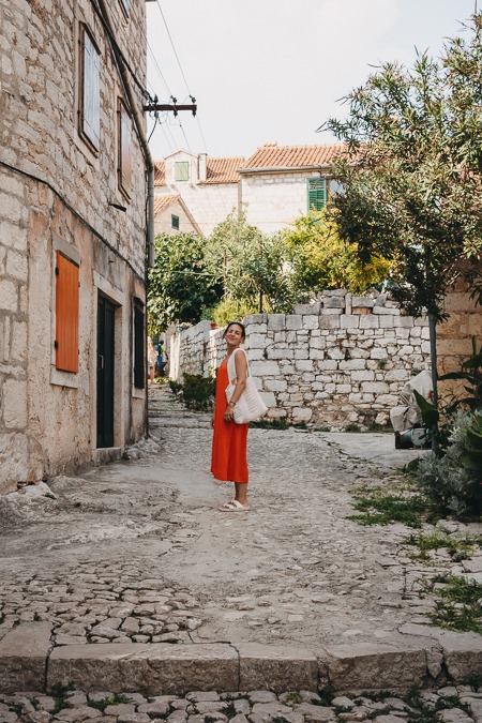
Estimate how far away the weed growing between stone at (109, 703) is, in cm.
297.7
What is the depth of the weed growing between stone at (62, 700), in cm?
303.9
